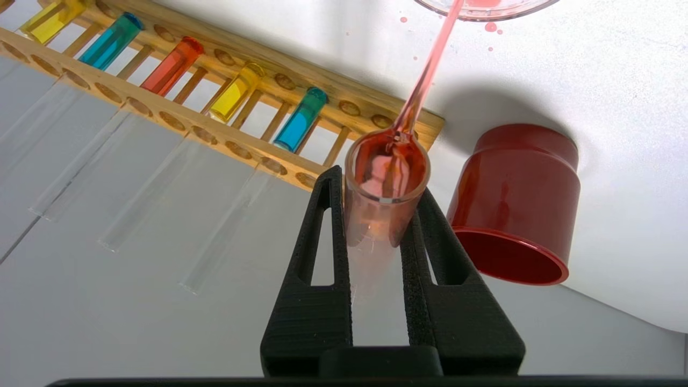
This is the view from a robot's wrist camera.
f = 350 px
(1) Longest side of the red cup seen at (514, 202) — how long? Give it in m. Roughly is fine.
Solution: 0.11
